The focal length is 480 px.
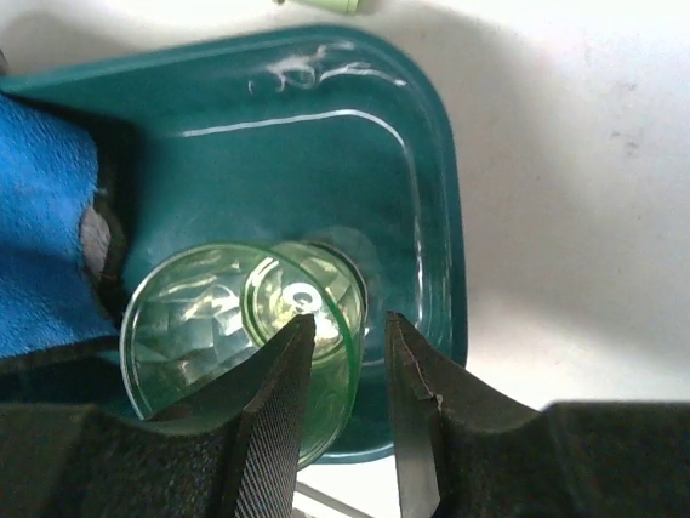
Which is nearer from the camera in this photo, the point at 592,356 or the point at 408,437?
the point at 408,437

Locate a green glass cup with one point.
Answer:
(223, 317)

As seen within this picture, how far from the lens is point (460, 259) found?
0.544 ft

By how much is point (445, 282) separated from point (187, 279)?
0.308 ft

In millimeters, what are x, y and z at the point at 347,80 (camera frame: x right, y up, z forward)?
(1, 72, 194)

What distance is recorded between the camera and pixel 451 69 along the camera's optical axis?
0.729ft

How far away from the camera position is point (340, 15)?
227 mm

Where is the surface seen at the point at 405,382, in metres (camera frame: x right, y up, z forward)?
(0.012, -0.024, 0.092)

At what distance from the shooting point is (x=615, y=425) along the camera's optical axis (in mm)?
33

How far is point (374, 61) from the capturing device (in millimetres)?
168

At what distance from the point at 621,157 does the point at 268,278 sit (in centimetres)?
16.5

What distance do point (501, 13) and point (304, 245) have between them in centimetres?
13.8

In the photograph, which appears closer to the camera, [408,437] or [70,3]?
[408,437]

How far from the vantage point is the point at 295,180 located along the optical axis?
0.779 ft

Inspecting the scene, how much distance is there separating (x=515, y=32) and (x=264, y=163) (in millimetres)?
131

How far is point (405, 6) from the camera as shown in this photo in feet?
0.734

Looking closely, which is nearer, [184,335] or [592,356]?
[184,335]

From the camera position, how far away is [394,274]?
231 mm
